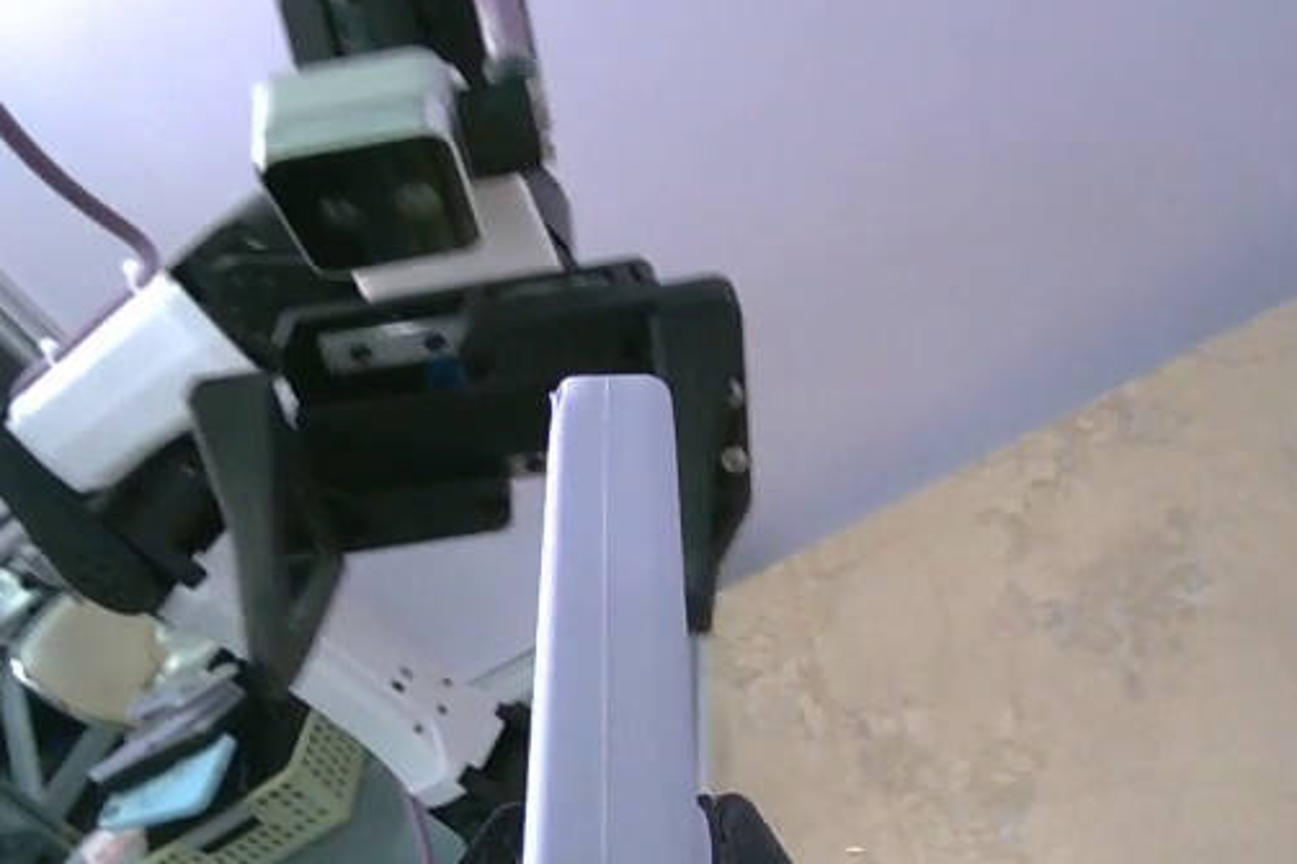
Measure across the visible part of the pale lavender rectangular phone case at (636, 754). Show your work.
Actual size ~ 1.2 cm
Edge pixels: (529, 754), (697, 754)
Size in the image = 697 - 529 = 168 px
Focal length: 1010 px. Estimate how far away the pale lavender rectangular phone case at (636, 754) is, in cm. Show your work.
Distance from the camera = focal length * actual size / size in the image = 1010 * 1.2 / 168 = 7.2 cm
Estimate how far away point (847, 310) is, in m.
0.773
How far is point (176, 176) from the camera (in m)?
0.751
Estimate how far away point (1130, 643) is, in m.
0.560
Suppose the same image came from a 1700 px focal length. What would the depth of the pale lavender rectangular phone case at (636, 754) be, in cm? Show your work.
Distance from the camera = focal length * actual size / size in the image = 1700 * 1.2 / 168 = 12.1 cm
